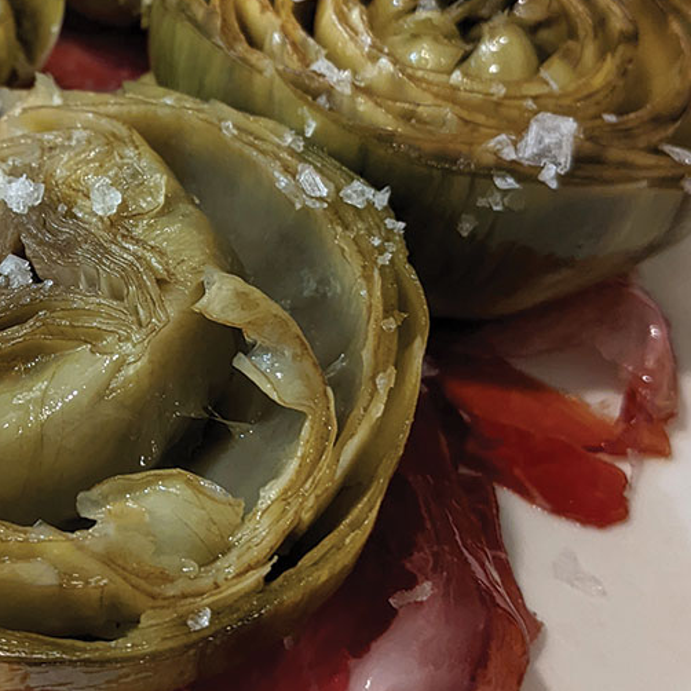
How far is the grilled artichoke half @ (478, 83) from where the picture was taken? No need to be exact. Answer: 16 centimeters
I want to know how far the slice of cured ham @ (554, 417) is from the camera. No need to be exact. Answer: 17 centimeters
